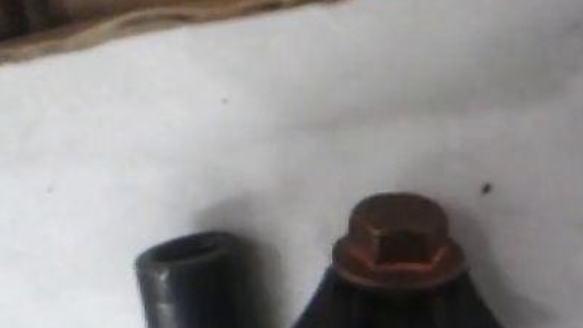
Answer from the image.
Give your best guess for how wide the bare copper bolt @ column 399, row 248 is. 1.9 centimeters
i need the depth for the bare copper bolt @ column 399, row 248 10.7 centimeters
